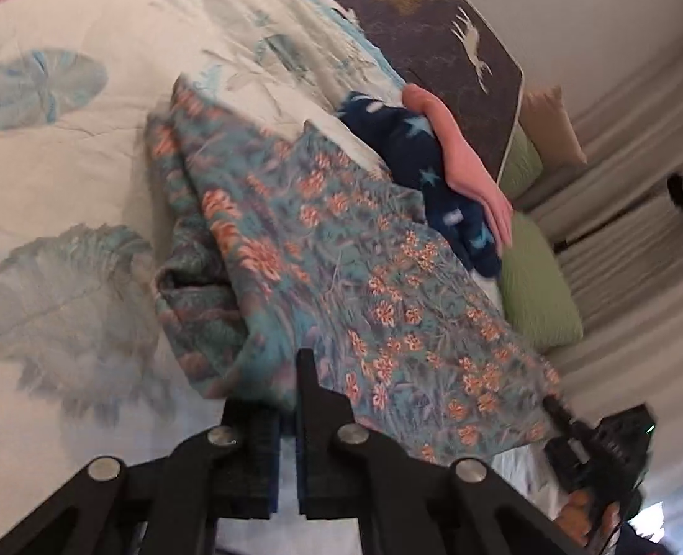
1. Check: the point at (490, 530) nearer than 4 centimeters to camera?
no
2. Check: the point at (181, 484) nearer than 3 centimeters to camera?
no
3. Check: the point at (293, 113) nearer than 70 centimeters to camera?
yes
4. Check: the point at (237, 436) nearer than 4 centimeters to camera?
no
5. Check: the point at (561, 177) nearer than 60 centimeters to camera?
no
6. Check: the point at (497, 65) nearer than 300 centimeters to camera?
yes
